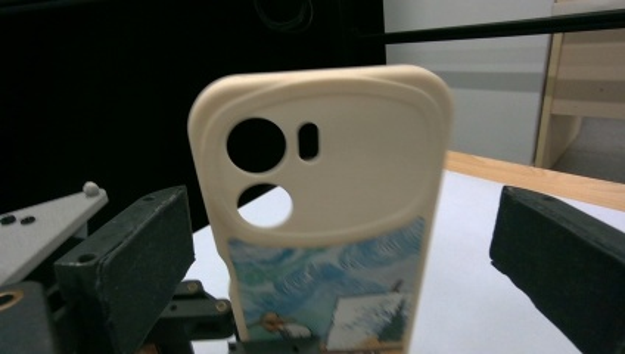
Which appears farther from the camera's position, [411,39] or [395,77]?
[411,39]

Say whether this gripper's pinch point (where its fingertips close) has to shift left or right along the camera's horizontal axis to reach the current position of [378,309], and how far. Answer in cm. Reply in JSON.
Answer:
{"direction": "right", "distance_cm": 1.9}

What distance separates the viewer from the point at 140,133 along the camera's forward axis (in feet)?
3.581

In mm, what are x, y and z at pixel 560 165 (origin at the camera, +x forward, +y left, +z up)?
(1509, -1184, 49)

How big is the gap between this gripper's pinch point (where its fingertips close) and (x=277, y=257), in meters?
0.031

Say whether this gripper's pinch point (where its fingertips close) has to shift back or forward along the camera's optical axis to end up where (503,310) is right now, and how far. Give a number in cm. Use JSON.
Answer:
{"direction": "forward", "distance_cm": 15.1}

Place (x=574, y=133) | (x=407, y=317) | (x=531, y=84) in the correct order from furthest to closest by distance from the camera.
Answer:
1. (x=574, y=133)
2. (x=531, y=84)
3. (x=407, y=317)

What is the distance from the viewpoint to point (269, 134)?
1.471 meters

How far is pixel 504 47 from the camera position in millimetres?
1256

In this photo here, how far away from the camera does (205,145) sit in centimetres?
9.4

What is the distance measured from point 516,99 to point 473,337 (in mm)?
1354

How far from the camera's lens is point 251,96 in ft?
0.292

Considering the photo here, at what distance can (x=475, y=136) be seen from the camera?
151.5 cm

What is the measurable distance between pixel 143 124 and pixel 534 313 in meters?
1.166

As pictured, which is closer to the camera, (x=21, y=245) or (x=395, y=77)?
(x=395, y=77)

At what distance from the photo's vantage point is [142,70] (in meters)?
1.066

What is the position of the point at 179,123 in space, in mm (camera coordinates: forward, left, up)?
(1186, 492, 197)

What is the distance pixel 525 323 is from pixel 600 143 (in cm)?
190.1

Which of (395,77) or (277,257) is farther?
(277,257)

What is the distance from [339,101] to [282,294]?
7.8cm

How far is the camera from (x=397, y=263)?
121 millimetres

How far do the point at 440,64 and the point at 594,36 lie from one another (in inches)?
21.47

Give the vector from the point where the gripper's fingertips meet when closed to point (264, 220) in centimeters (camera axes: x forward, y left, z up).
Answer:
(33.4, 7.4, -5.5)

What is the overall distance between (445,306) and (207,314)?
0.686 feet

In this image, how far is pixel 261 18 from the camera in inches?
52.93

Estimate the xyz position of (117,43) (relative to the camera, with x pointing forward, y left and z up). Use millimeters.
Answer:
(1000, 611, 418)

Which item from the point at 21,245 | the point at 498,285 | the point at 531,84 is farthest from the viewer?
the point at 531,84
